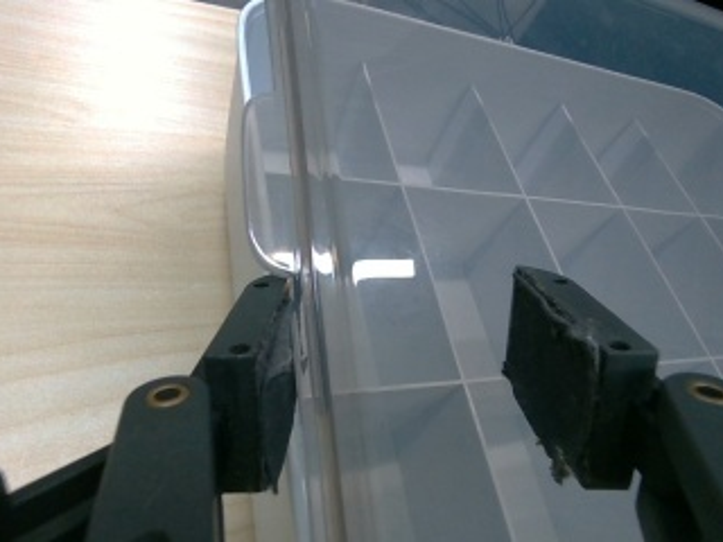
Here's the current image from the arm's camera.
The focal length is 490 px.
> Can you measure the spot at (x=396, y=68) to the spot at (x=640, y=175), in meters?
roughly 0.152 m
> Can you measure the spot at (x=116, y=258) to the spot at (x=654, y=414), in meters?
roughly 0.188 m
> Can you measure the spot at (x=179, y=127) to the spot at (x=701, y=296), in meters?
roughly 0.275 m
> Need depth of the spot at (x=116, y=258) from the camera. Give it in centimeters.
roughly 19.4 cm
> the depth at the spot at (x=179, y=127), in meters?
roughly 0.240 m
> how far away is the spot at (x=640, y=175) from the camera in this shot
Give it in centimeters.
roughly 26.9 cm
